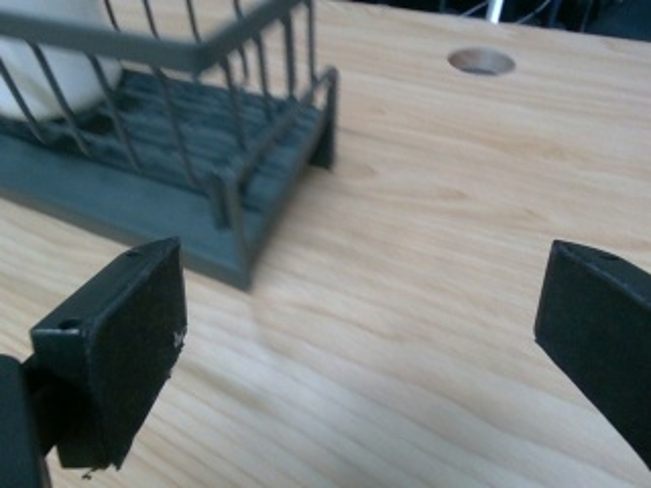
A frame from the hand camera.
<question>From where this photo was taken, how far away is the basket seen at x=222, y=173? (in cm) Digits only.</question>
<answer>15.7</answer>
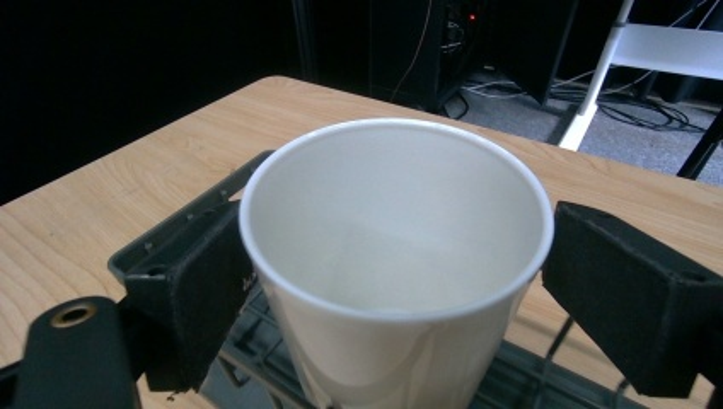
<question>From where this photo was taken, how far away is the point at x=449, y=46? (in cm) Digits only.</question>
<answer>164.0</answer>
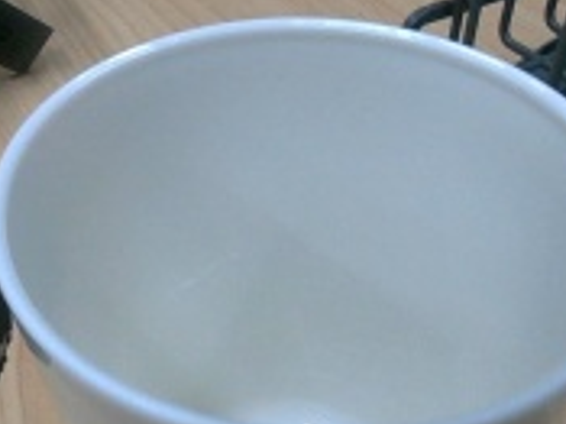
<question>From where this photo was taken, how far away is the point at x=266, y=331? (in cm) Digits only.</question>
<answer>14.2</answer>
